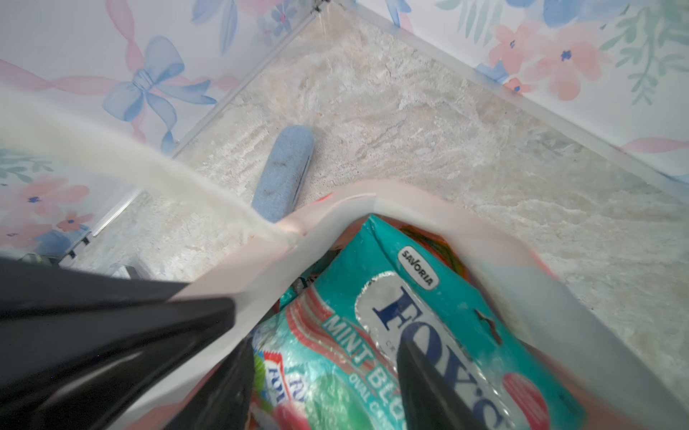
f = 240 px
Input: tool tip to the green packet located at x=386, y=294, distance please
Output: About 0.043 m from the green packet located at x=386, y=294.
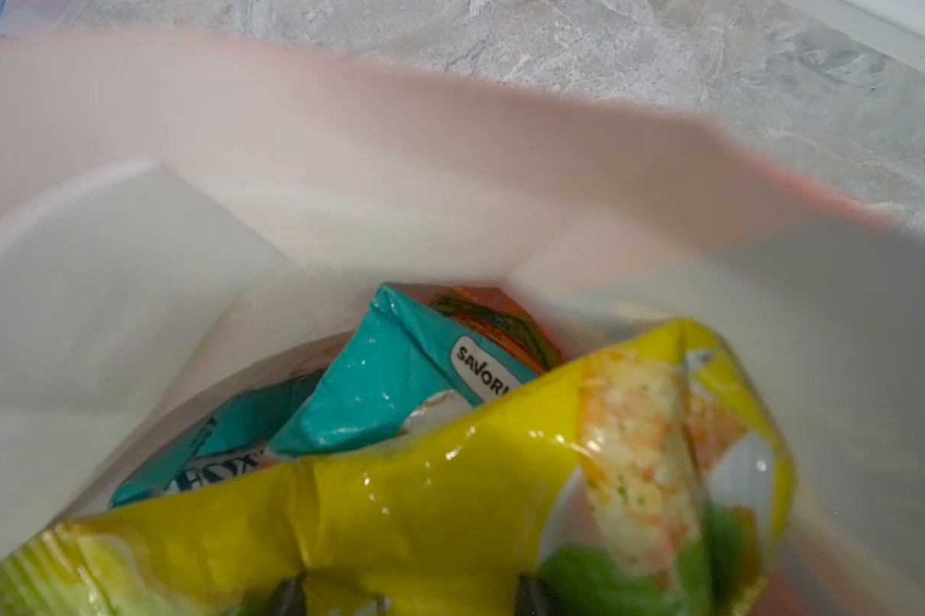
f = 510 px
Input: tool tip to the glossy yellow plastic snack packet located at x=615, y=480, distance please
Output: About 0.045 m from the glossy yellow plastic snack packet located at x=615, y=480.
